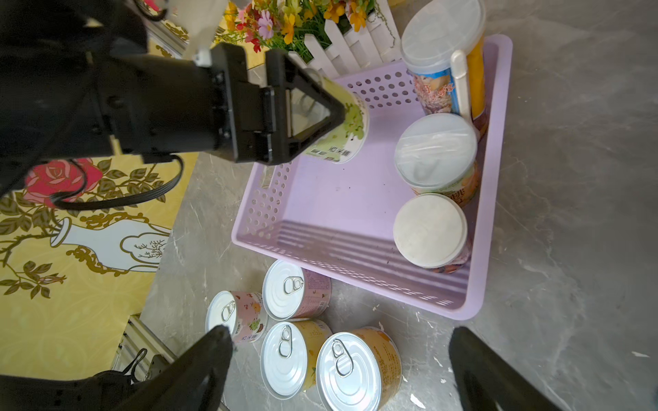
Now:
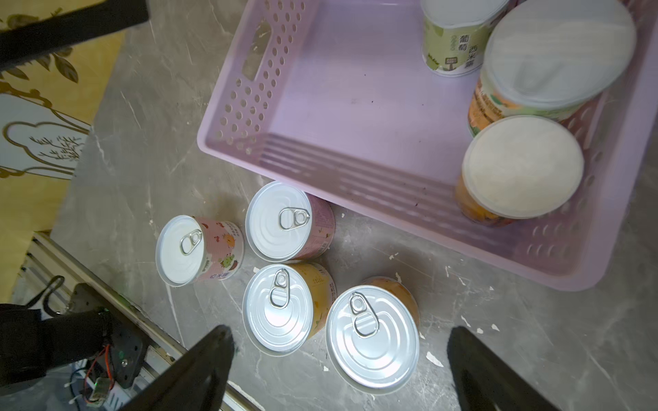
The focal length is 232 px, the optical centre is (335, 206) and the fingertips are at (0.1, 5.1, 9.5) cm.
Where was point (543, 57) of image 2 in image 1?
[425, 158]
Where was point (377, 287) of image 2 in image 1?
[350, 333]
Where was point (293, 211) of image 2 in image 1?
[292, 279]
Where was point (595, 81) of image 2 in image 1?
[456, 168]
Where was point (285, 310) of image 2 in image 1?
[289, 359]
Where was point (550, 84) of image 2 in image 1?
[433, 173]
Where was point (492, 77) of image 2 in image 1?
[400, 173]
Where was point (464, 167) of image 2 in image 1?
[394, 234]
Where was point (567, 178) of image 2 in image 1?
[456, 234]
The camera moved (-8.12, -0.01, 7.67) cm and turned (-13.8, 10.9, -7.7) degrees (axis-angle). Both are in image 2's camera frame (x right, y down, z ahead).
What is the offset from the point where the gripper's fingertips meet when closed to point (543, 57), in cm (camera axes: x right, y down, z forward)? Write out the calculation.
In image 1: (425, 158)
Lens distortion: small
With the camera's turn undone = (425, 158) rotated by (13.8, -10.9, 7.7) degrees = (391, 110)
Disparity in x = 391 - 543 = -152 px
Pixels from centre = 391 - 335 = 56 px
Depth = (focal length × move right - pixels from centre × move ahead) / disparity = (232 × (-8.12) - 56 × 7.67) / (-152) = (-1883.84 - 429.52) / (-152) = -2313.36 / (-152) = 15.2 cm
Right of the camera ≈ 13.7 cm
Down from the camera ≈ -9.1 cm
Offset = (right, down, depth) - fingertips = (13.7, -9.1, 15.2) - (0.1, 5.1, 9.5) = (13.6, -14.2, 5.7) cm
Would the fingertips close on that exact spot? no
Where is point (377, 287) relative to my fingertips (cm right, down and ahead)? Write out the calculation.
In image 1: (350, 333)
Lens distortion: small
With the camera's turn undone = (350, 333) rotated by (13.8, -10.9, 7.7) degrees = (294, 267)
Disparity in x = 294 - 377 = -83 px
Pixels from centre = 294 - 335 = -41 px
Depth = (focal length × move right - pixels from centre × move ahead) / disparity = (232 × (-8.12) - (-41) × 7.67) / (-83) = (-1883.84 - (-314.47)) / (-83) = -1569.37 / (-83) = 18.9 cm
Right of the camera ≈ 3.4 cm
Down from the camera ≈ 6.2 cm
Offset = (right, down, depth) - fingertips = (3.4, 6.2, 18.9) - (0.1, 5.1, 9.5) = (3.3, 1.1, 9.4) cm
Would the fingertips close on that exact spot? no
